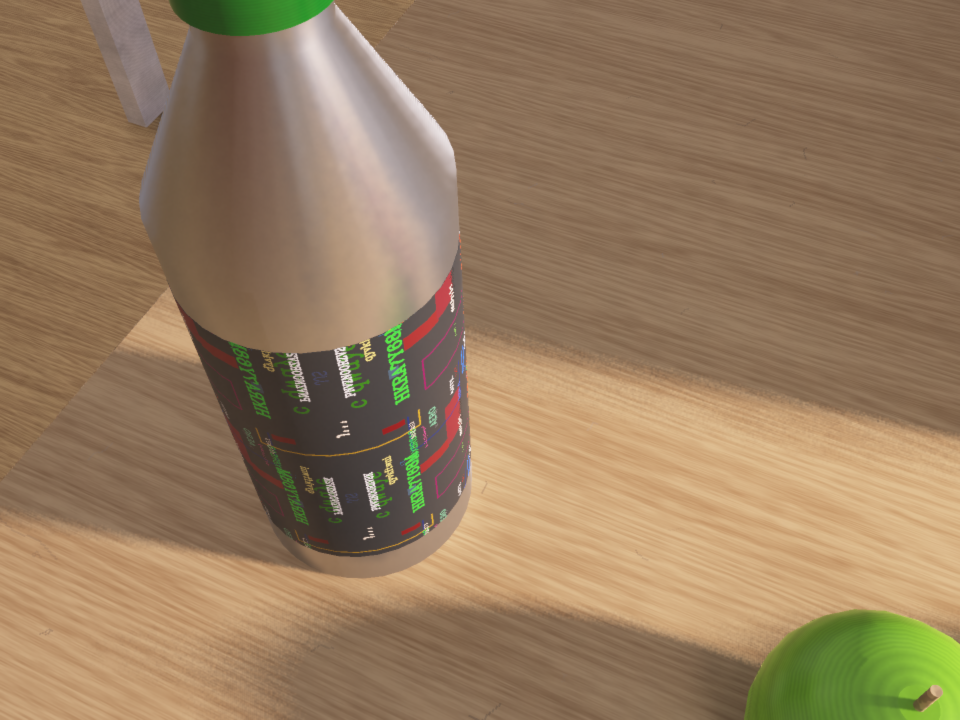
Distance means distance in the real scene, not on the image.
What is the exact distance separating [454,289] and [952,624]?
0.584 ft

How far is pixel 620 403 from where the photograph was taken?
319 mm

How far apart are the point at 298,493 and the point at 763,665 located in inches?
4.89

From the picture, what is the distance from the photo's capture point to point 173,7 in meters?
0.158

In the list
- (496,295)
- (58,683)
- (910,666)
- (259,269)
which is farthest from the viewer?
(496,295)

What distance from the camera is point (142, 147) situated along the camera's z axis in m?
1.470

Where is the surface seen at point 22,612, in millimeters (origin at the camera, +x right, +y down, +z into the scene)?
(-135, 75, 278)

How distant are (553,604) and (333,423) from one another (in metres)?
0.100

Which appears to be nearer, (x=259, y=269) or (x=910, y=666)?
(x=259, y=269)

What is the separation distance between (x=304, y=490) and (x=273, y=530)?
56 millimetres

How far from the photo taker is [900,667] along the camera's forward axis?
208mm

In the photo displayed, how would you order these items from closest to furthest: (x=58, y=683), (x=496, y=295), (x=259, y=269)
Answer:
(x=259, y=269) → (x=58, y=683) → (x=496, y=295)

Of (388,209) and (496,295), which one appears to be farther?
(496,295)

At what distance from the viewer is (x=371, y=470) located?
0.235m

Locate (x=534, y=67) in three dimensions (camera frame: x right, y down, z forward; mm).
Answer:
(25, -134, 431)

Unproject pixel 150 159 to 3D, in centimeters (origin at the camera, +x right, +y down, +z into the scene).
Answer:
(-6.6, -4.0, 18.9)

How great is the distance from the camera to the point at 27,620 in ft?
0.909

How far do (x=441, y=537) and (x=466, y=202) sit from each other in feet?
0.493

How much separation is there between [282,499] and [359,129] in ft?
0.382

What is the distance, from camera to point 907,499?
0.969ft

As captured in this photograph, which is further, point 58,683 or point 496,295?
point 496,295

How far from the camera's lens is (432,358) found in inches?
8.55

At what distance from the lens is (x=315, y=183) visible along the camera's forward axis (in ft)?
0.563
